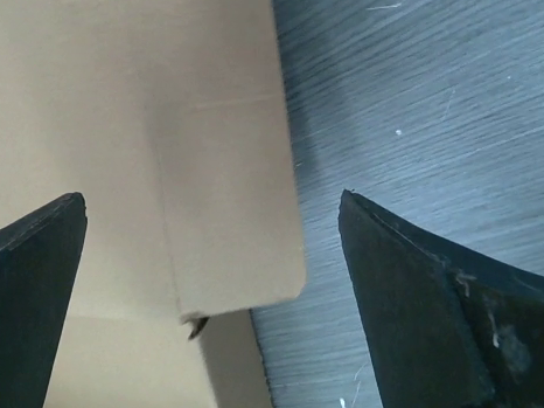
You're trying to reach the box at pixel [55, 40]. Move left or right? I'd say left.
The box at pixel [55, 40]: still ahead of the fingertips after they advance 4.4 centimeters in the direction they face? yes
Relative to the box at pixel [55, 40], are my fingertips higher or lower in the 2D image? In the 2D image, the fingertips appear lower than the box at pixel [55, 40].
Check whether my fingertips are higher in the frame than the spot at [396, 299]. Yes.
